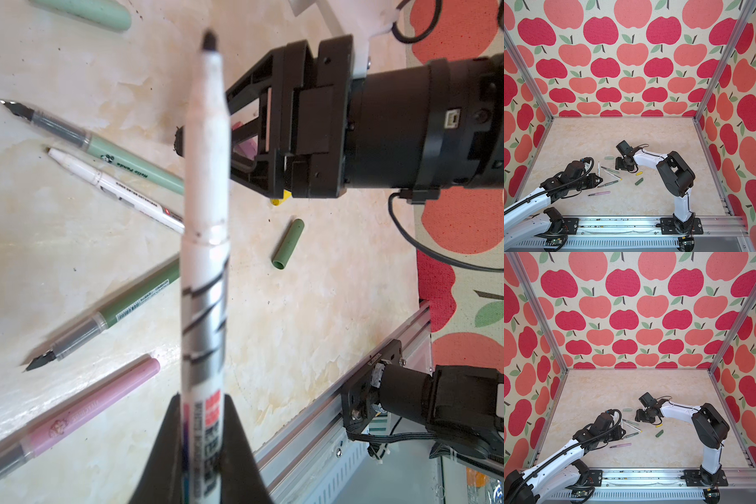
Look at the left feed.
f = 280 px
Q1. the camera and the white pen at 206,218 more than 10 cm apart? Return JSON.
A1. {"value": false}

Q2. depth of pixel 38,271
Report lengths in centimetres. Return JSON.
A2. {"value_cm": 13.8}

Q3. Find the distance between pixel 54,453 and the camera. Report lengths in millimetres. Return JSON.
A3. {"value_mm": 144}

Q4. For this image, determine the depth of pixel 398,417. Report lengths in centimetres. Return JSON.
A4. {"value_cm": 50.9}

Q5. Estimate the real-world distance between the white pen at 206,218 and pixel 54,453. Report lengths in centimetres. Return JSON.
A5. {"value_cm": 17.9}

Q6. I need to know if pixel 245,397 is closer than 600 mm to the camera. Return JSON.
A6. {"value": true}

